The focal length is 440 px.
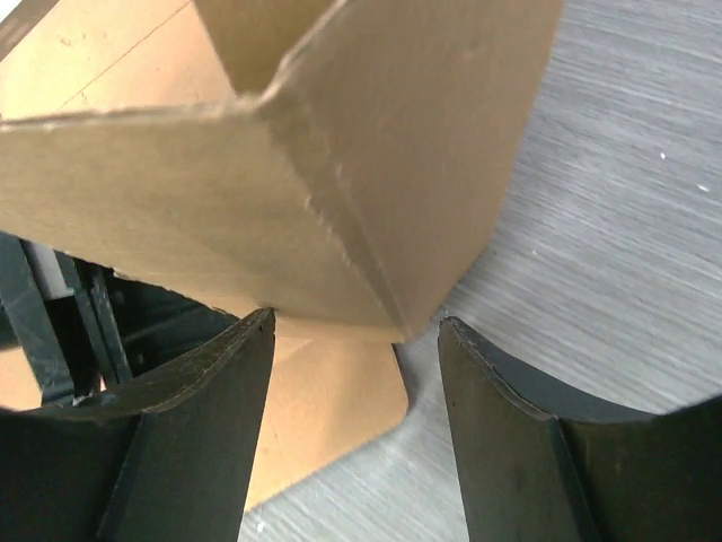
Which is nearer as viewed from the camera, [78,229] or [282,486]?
[78,229]

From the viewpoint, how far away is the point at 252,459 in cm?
12.3

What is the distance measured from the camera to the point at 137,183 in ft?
0.243

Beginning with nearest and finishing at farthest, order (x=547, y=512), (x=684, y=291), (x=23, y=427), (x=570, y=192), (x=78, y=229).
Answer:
(x=23, y=427) < (x=547, y=512) < (x=78, y=229) < (x=684, y=291) < (x=570, y=192)

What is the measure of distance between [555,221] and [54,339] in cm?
20.7

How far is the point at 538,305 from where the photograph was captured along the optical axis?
7.94 inches

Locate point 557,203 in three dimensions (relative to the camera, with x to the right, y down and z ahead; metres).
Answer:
(0.092, -0.031, 0.207)

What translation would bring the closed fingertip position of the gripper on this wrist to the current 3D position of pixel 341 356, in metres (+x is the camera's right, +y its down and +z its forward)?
(-0.008, 0.025, 0.074)

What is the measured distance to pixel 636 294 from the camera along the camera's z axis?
0.624 ft

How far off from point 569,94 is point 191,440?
22.3 cm

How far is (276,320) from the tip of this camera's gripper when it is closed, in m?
0.048

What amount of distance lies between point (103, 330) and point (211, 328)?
0.156ft

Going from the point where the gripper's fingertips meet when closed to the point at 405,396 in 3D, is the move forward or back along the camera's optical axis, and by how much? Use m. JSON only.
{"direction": "forward", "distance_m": 0.061}

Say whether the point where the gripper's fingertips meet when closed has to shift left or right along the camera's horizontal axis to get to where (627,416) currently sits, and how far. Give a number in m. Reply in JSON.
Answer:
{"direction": "right", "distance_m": 0.043}

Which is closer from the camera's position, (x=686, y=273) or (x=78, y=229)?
(x=78, y=229)

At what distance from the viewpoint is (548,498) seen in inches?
2.54

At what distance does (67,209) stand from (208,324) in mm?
114

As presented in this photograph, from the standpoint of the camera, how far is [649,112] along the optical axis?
203mm

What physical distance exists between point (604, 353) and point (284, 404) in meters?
0.153

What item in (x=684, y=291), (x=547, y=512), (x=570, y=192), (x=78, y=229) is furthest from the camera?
(x=570, y=192)

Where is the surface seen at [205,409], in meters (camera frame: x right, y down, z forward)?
(-0.031, 0.027, 0.087)

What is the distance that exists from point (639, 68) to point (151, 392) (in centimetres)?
24.3

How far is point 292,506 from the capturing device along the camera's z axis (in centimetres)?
21.8

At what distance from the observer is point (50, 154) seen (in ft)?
0.223

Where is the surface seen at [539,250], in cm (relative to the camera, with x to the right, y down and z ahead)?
(8.3, -1.0, 20.6)

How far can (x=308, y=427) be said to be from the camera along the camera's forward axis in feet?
0.729
